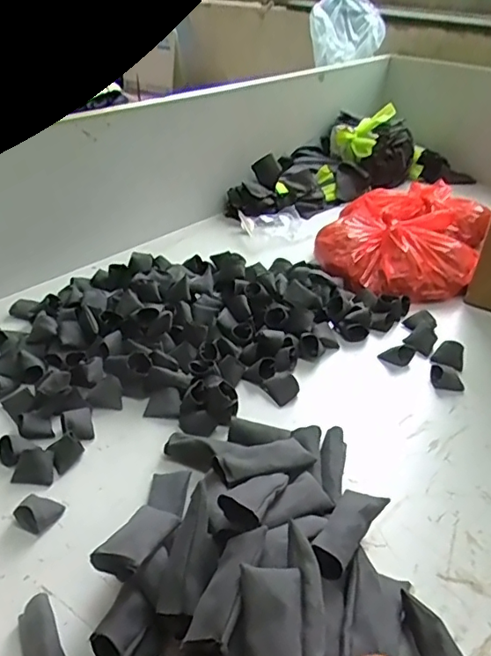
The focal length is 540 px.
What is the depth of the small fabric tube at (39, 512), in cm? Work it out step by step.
Opposite edges: (23, 530), (54, 500)
Physical size ≈ 4.3 cm
Apparent size = √((54 - 23)² + (530 - 500)²) = 43 px
Depth = focal length × physical size / apparent size = 540 × 4.3 / 43 = 54.0 cm
